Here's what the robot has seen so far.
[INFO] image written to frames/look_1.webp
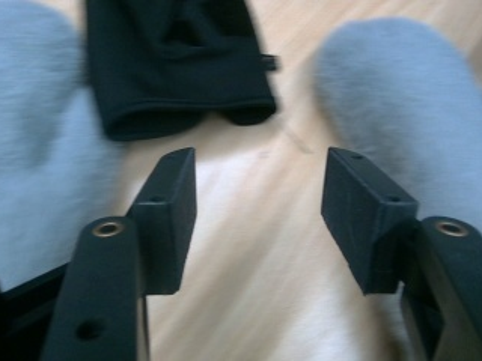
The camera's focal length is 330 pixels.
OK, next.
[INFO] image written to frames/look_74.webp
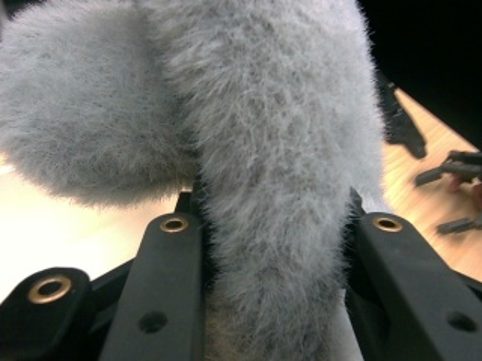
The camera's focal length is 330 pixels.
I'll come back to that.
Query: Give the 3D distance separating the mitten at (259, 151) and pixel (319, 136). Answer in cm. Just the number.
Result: 1.5
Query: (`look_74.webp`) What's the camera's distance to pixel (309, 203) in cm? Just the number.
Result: 7.7
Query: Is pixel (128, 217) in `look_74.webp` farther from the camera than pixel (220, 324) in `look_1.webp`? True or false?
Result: true
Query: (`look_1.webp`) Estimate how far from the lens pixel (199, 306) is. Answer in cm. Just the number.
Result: 13.9
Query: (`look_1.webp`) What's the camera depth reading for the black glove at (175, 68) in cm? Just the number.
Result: 17.0
